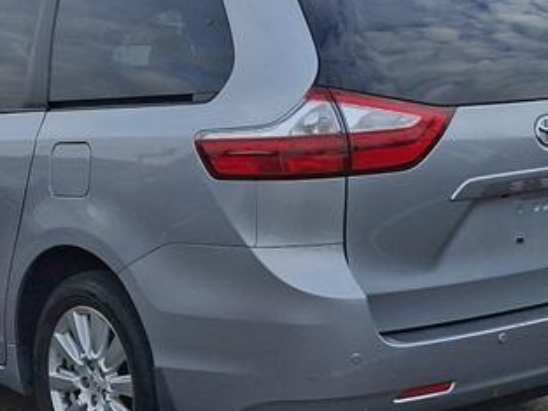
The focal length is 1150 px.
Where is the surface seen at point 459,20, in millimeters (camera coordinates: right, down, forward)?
(557, -558, 3495)

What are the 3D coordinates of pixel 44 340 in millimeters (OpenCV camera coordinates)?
(-783, 461, 3921)

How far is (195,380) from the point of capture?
3358 millimetres

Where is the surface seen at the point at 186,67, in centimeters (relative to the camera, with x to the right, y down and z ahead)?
(-27, -42, 353)

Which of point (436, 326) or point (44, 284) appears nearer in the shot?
point (436, 326)

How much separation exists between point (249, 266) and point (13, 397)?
2.13 metres

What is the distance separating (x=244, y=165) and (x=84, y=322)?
0.91 meters

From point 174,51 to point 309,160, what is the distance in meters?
0.69

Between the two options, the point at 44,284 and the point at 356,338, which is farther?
the point at 44,284

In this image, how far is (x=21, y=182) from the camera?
390cm

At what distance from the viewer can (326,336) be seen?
3169 millimetres

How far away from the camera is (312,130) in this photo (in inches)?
125

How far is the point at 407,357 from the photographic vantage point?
10.6 ft

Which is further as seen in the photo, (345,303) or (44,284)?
(44,284)

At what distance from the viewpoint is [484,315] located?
3.41 m

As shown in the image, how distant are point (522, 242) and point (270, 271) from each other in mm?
810

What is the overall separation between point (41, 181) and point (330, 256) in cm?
114

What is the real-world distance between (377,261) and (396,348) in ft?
0.81

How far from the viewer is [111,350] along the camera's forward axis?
3684mm

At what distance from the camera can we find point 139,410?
356 centimetres

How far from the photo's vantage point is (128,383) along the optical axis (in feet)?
11.9
